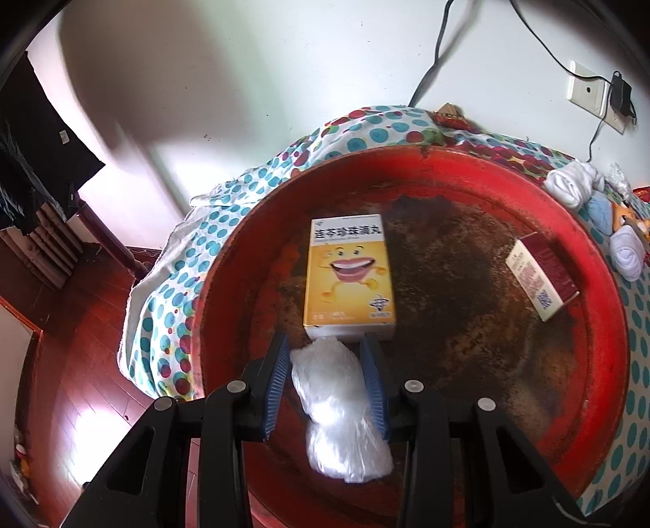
If the robot picked up the white plastic bag at 346,448, it would carry it to the round red tray at 470,334 by moving it to the right in the frame.
To reach the round red tray at 470,334, the yellow box at 348,295 would have to move horizontally in the image, toward the right.
The way the round red tray at 470,334 must go, vertically in the frame, to land at the white plastic bag at 346,448 is down.
Toward the yellow box at 348,295, the white plastic bag at 346,448 must move in the image in this vertical direction: up.
